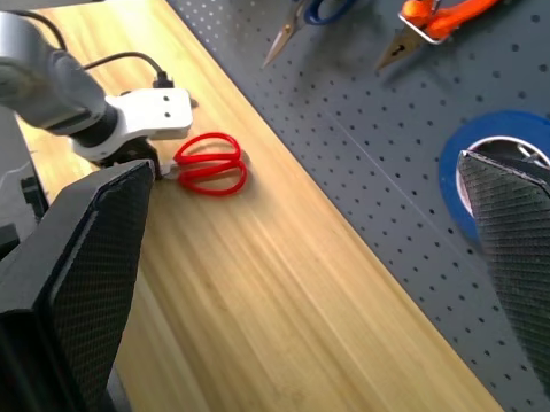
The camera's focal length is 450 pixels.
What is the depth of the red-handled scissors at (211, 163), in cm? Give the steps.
Actual size ≈ 9.6 cm
Edges: (180, 148), (246, 181)
Size in pixels = sqrt((246 - 180)^2 + (181 - 148)^2) = 74 px
Distance = focal length * actual size / size in pixels = 450 * 9.6 / 74 = 58.4 cm
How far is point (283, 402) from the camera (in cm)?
39.6
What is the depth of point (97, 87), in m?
0.401
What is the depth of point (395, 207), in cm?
47.4
